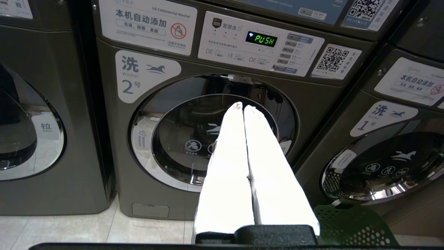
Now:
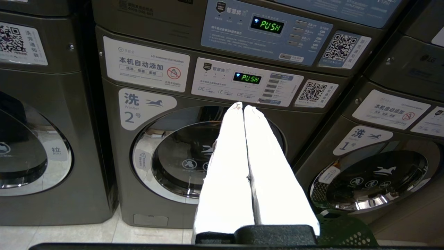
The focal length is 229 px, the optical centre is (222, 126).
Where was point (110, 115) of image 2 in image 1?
[106, 85]
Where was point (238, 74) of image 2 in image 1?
[251, 34]
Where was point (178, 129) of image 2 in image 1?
[182, 102]
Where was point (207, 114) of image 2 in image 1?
[214, 85]
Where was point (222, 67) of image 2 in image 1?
[234, 24]
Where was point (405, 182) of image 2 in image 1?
[424, 169]
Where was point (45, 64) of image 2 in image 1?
[30, 17]
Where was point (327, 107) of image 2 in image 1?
[347, 79]
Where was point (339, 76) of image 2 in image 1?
[363, 40]
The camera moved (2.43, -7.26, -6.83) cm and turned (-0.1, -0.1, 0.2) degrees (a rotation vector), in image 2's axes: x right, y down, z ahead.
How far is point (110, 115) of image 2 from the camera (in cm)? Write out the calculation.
In image 1: (106, 85)
Lens distortion: small
Without the rotation = (106, 85) rotated by (0.1, 0.1, -0.2) degrees = (106, 85)
Shift in y = 85 - 115 = -30 px
Pixels from centre = 85 - 126 = -41 px
Depth = (focal length · move down - pixels from centre · move ahead) / shift = (229 · (-7.26) - (-41) · (-6.83)) / (-30) = (-1662.54 - 280.03) / (-30) = -1942.57 / (-30) = 64.8 cm
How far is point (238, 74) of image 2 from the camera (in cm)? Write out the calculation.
In image 1: (251, 34)
Lens distortion: small
Without the rotation = (251, 34) rotated by (0.1, 0.1, -0.2) degrees = (251, 33)
Shift in y = 33 - 74 = -41 px
Pixels from centre = 33 - 126 = -93 px
Depth = (focal length · move down - pixels from centre · move ahead) / shift = (229 · (-7.26) - (-93) · (-6.83)) / (-41) = (-1662.54 - 635.19) / (-41) = -2297.73 / (-41) = 56.0 cm
